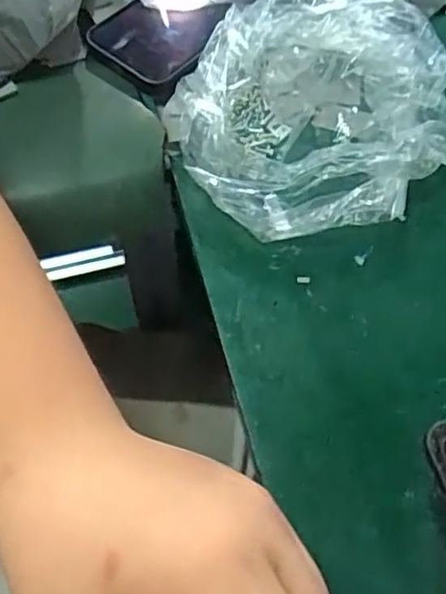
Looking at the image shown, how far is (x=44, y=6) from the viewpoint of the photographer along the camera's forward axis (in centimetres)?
37.6

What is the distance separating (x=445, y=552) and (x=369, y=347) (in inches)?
3.67

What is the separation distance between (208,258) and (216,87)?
105mm

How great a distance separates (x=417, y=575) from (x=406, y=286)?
0.14 meters

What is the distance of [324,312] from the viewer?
0.34 m

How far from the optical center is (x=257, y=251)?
0.36 metres

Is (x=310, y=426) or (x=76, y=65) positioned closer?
(x=310, y=426)

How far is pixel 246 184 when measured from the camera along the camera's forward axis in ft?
1.17

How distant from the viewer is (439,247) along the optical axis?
362 millimetres

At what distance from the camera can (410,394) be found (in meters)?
0.32

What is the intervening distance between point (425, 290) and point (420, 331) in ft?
0.08

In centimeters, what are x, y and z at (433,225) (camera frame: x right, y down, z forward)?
(11.6, -4.1, 36.9)

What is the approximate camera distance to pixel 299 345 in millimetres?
335

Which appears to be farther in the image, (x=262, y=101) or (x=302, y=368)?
(x=262, y=101)

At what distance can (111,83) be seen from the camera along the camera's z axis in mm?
402

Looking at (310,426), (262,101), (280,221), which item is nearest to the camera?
(310,426)

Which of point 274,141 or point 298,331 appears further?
point 274,141

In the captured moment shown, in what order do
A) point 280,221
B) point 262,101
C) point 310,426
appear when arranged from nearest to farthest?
1. point 310,426
2. point 280,221
3. point 262,101

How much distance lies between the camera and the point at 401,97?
14.69 inches

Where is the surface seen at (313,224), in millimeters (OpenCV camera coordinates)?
(49, -40, 354)

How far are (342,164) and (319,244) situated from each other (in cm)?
4.5

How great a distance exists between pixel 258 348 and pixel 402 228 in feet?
0.36

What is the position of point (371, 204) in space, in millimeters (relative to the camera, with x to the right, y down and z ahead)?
(81, -52, 359)
